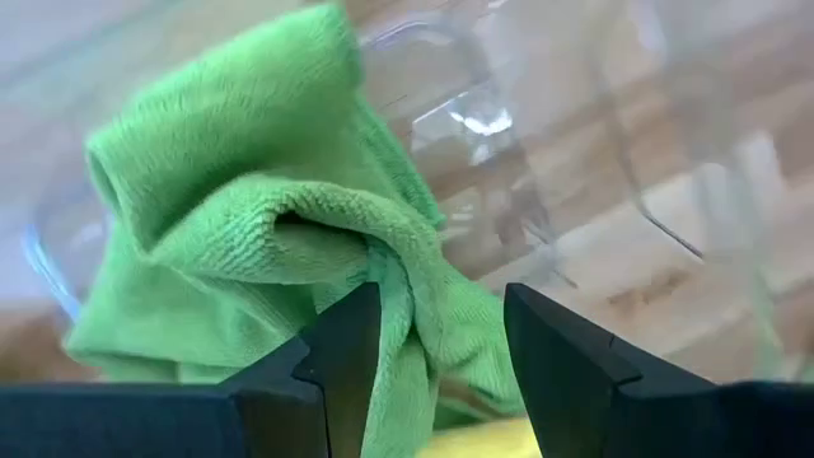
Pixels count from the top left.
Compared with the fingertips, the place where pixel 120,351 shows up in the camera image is lower.
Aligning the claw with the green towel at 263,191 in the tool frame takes 0.05 meters left and 0.03 meters up.
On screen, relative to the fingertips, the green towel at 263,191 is higher.
